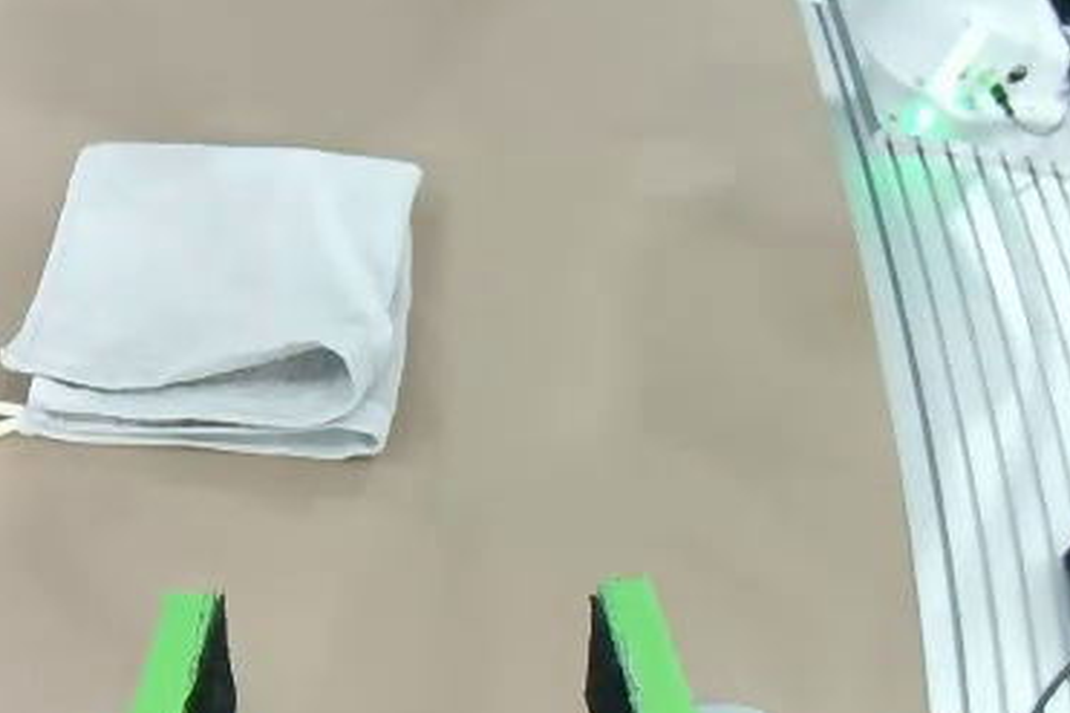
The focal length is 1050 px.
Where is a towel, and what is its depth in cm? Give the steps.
Pixel: (226, 301)
Edge pixels: (40, 285), (408, 310)
Size in pixels = √((408 − 40)² + (310 − 285)²) = 369 px
Actual size ≈ 19.1 cm
Distance = focal length × actual size / size in pixels = 1050 × 19.1 / 369 = 54.3 cm
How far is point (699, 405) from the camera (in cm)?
50.1
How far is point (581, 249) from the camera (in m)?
0.548
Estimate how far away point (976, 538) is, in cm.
61.9
